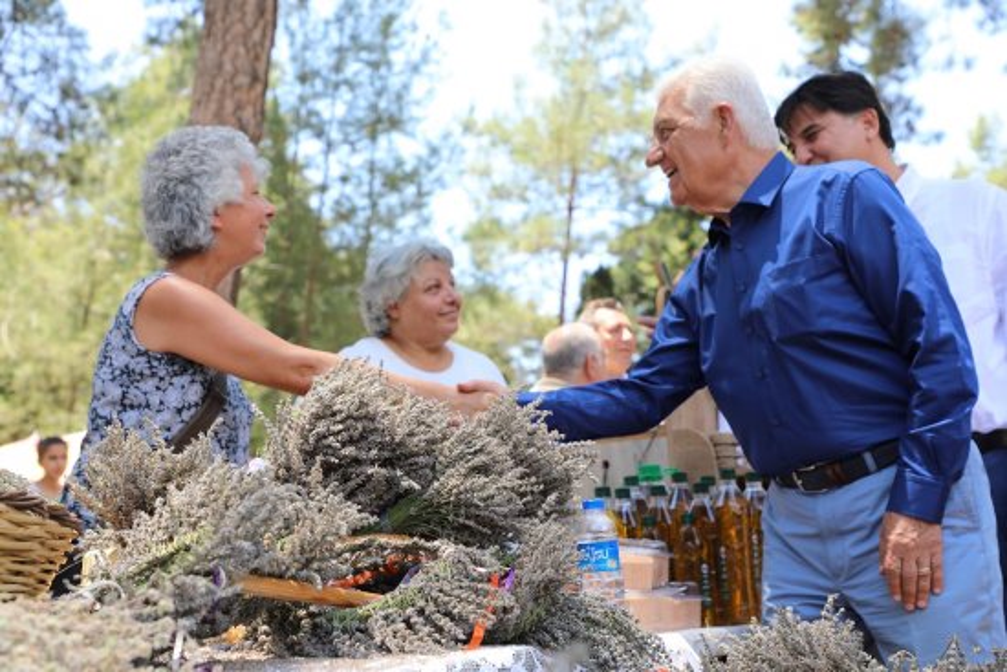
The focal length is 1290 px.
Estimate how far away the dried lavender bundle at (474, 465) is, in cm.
189.8
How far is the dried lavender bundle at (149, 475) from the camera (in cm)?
170.1
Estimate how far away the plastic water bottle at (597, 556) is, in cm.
237.7
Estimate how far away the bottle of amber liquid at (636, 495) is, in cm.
370.1
